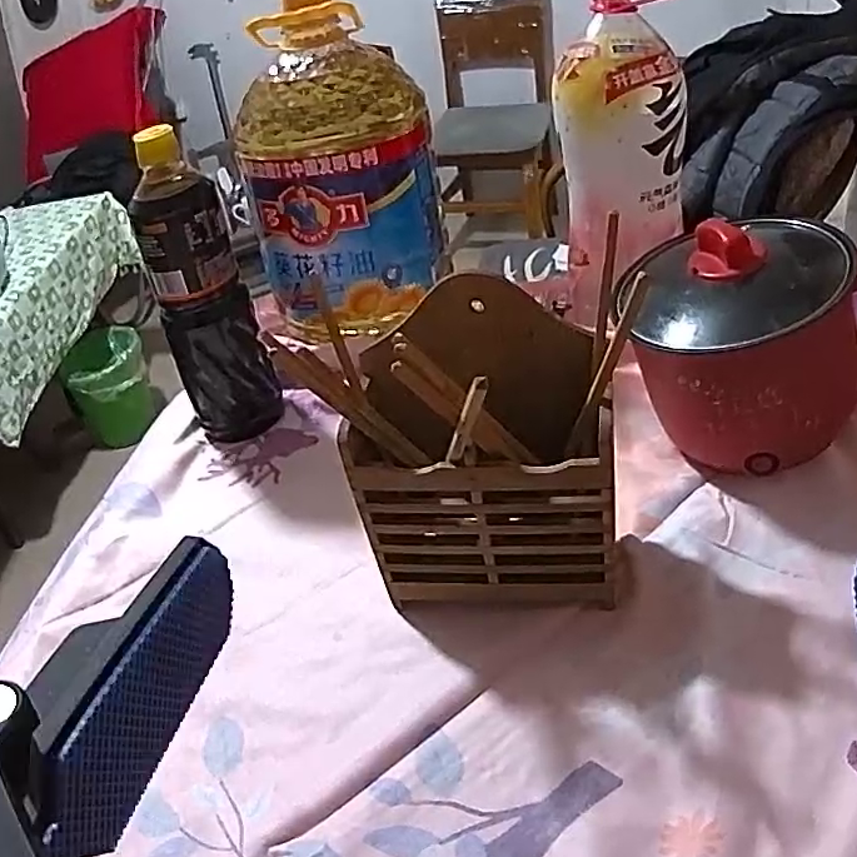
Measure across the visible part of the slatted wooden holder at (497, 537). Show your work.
True span ~ 14.3 cm
Opposite edges: (361, 520), (613, 508)
Apparent span = sqrt((613 - 361)**2 + (520 - 508)**2) = 252 px
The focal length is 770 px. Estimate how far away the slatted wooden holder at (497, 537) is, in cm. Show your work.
Depth = focal length * true span / apparent span = 770 * 14.3 / 252 = 43.7 cm
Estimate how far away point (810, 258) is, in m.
0.491
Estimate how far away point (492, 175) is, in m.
2.496
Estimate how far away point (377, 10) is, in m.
2.471
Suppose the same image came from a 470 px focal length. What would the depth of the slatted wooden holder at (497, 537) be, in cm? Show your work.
Depth = focal length * true span / apparent span = 470 * 14.3 / 252 = 26.7 cm
